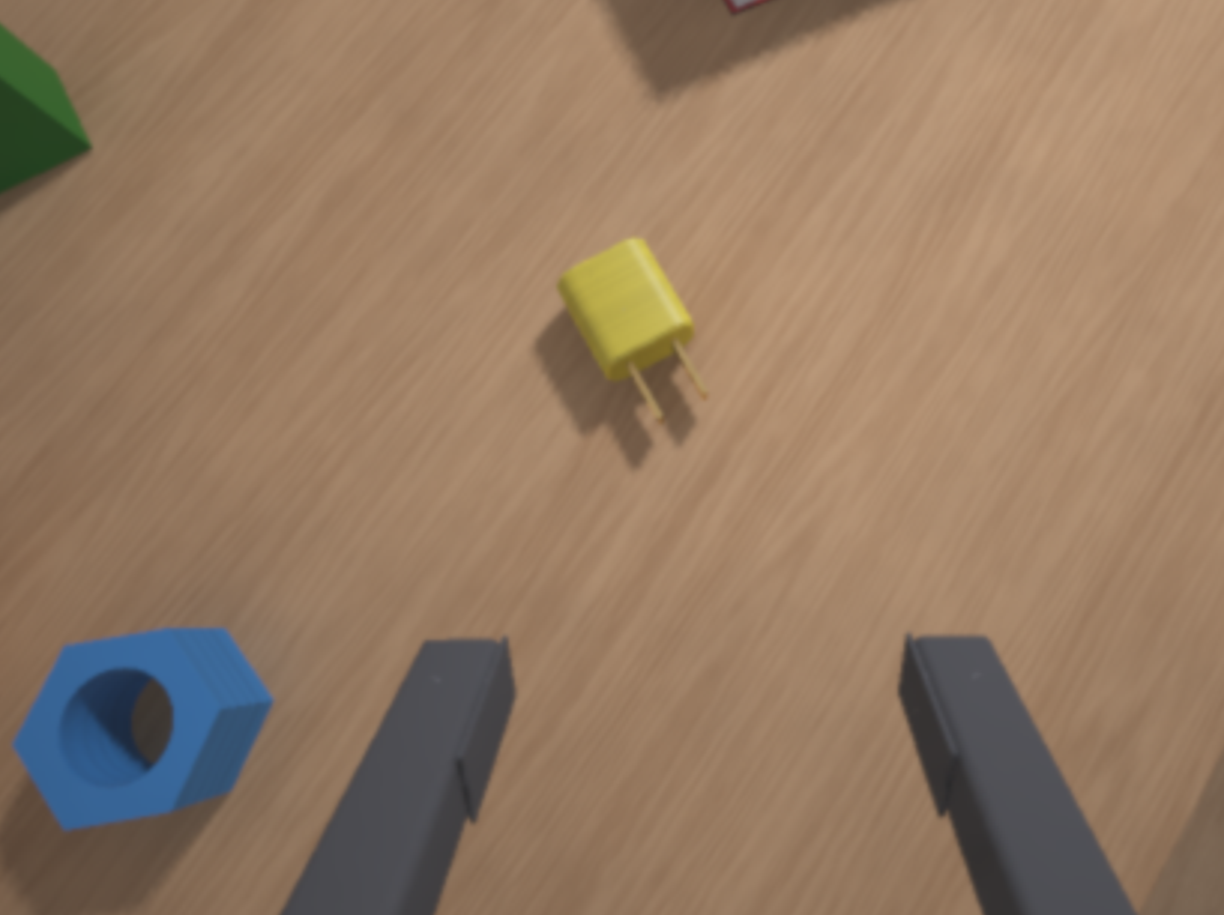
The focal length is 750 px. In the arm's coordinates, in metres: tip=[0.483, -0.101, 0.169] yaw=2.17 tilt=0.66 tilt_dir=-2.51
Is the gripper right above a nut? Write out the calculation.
Nut: pixel (100, 737)
Where the gripper would land if it went straight down: (713, 647)
Error right in the image ≈ -0.140 m
Error up in the image ≈ -0.019 m
Image right, in the arm's axes = (cos(yaw), sin(yaw)) = (cos(2.17), sin(2.17)) = (-0.564, 0.826)
Image up, in the arm's axes = (-sin(yaw), cos(yaw)) = (-0.826, -0.564)
Move = error right × image right + error up × image up = -0.140 × (-0.564, 0.826) + (-0.019) × (-0.826, -0.564) = (0.095, -0.105) m
New position = tip + move = (0.483, -0.101) + (0.095, -0.105) = (0.578, -0.206) m
Length of the move = √(0.095² + (-0.105)²) = 0.142 m
Lined up (within 0.02 m)? 0.142 ≥ 0.02, so no
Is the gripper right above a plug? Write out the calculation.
Plug: pixel (629, 315)
Where the gripper would land if it went straight down: (713, 647)
Error right in the image ≈ -0.020 m
Error up in the image ≈ 0.080 m
Image right, in the arm's axes = (cos(yaw), sin(yaw)) = (cos(2.17), sin(2.17)) = (-0.564, 0.826)
Image up, in the arm's axes = (-sin(yaw), cos(yaw)) = (-0.826, -0.564)
Move = error right × image right + error up × image up = -0.020 × (-0.564, 0.826) + 0.080 × (-0.826, -0.564) = (-0.055, -0.062) m
New position = tip + move = (0.483, -0.101) + (-0.055, -0.062) = (0.428, -0.163) m
Length of the move = √((-0.055)² + (-0.062)²) = 0.083 m
Lined up (within 0.02 m)? 0.083 ≥ 0.02, so no
